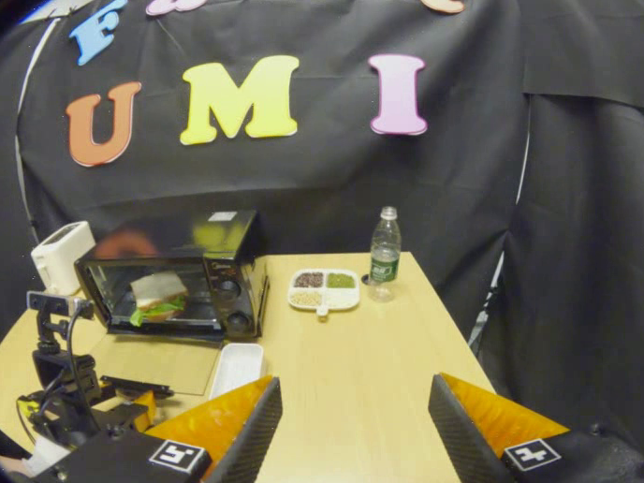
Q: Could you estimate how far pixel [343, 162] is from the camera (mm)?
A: ~819 mm
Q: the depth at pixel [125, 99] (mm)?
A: ~717 mm
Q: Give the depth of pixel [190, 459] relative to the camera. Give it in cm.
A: ~5.9 cm
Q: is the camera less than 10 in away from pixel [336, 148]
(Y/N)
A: N
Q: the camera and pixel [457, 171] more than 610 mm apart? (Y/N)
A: Y
